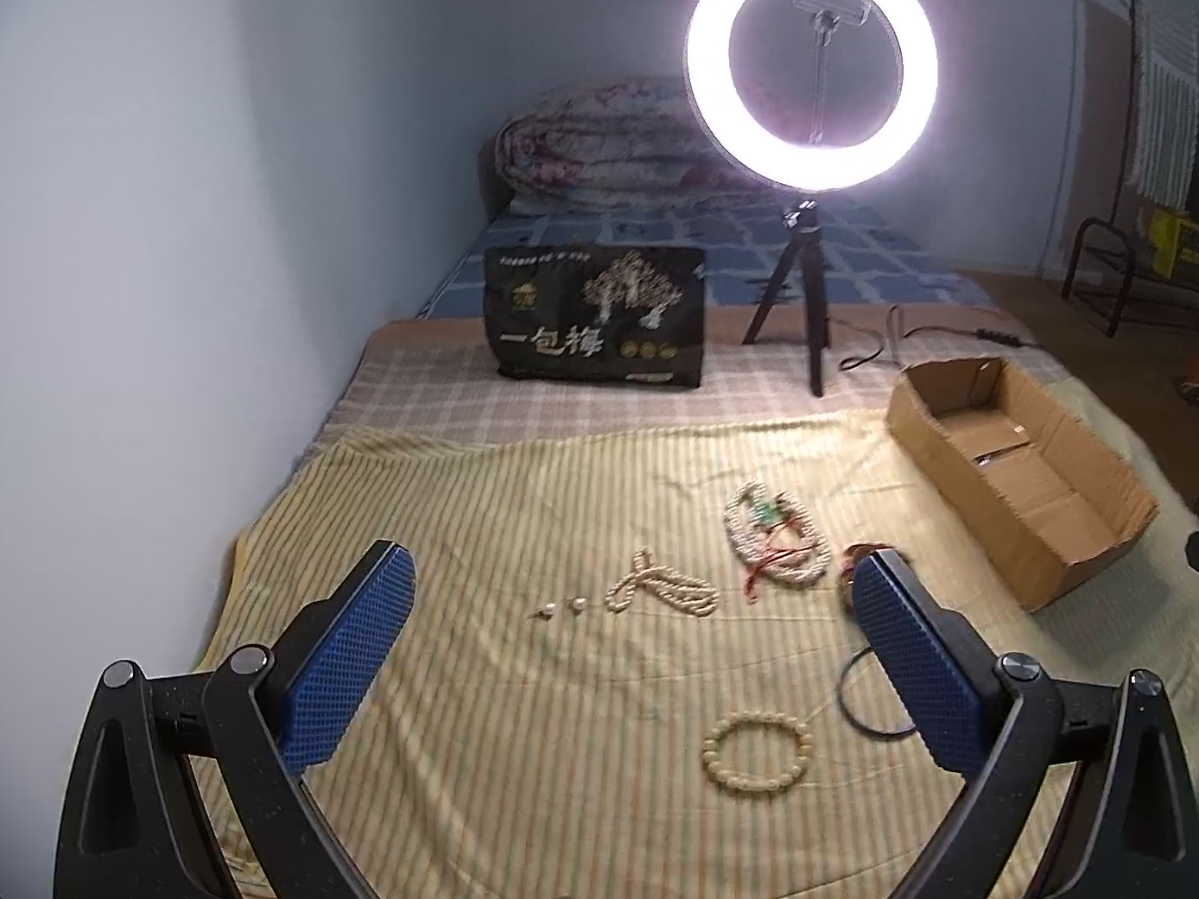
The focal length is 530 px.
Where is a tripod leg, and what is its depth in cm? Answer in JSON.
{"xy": [790, 252], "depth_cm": 54.1}
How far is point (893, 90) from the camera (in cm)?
42.0
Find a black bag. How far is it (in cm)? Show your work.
Position in the image: (574, 311)
Opposite edges: (484, 311), (703, 317)
Size in pixels = √((703 - 484)² + (317 - 311)²) = 219 px
Real size ≈ 23.2 cm
Depth = focal length × real size / size in pixels = 530 × 23.2 / 219 = 56.1 cm
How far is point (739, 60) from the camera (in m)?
0.403
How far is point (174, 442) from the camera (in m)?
0.292
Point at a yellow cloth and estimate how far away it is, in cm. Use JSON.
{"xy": [517, 762], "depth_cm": 24.7}
